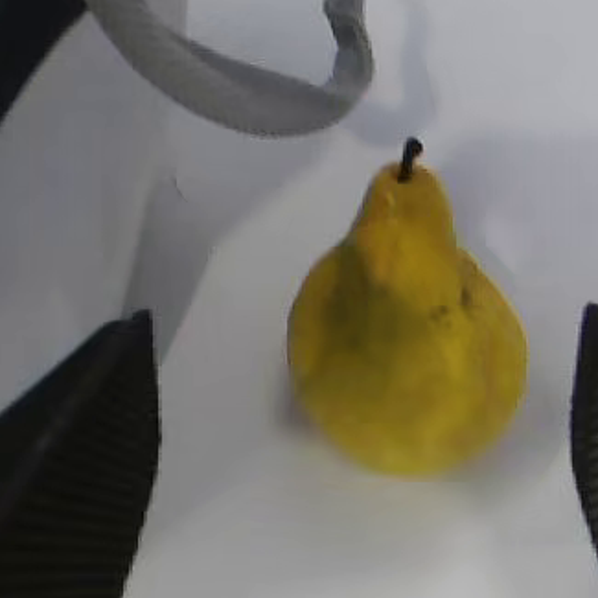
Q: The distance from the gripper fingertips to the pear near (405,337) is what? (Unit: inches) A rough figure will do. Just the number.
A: 5
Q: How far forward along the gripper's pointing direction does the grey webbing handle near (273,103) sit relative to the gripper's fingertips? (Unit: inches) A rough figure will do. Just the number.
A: 4
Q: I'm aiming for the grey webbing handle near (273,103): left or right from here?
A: left
